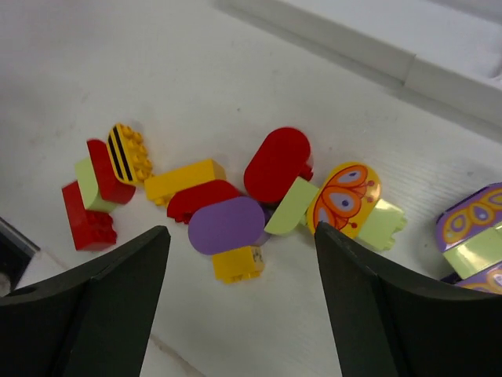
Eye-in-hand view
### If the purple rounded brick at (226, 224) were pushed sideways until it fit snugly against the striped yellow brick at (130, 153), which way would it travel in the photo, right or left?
Left.

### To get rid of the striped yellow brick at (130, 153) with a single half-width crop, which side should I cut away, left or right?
Left.

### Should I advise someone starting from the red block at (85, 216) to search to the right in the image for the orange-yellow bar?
Yes.

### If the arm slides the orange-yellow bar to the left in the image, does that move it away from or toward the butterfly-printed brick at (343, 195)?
Away from.

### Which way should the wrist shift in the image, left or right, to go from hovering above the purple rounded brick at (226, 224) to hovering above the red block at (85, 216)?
Left.

